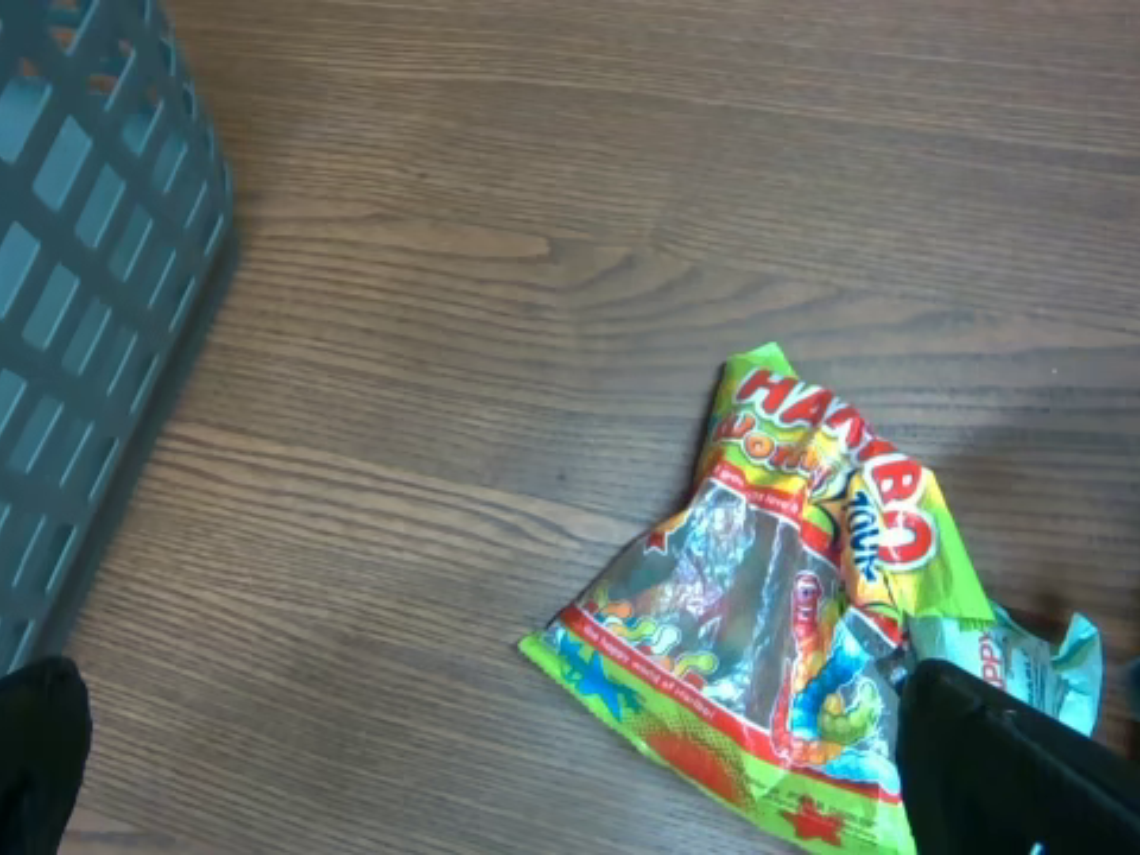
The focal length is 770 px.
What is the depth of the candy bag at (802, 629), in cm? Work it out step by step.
Actual size ≈ 13.5 cm
Edge pixels: (692, 779), (922, 468)
Size in the image = √((922 - 692)² + (779 - 468)²) = 387 px
Distance from the camera = focal length · actual size / size in the image = 770 · 13.5 / 387 = 26.9 cm
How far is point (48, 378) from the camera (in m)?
0.245
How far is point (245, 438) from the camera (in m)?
0.346
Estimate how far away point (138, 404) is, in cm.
30.4
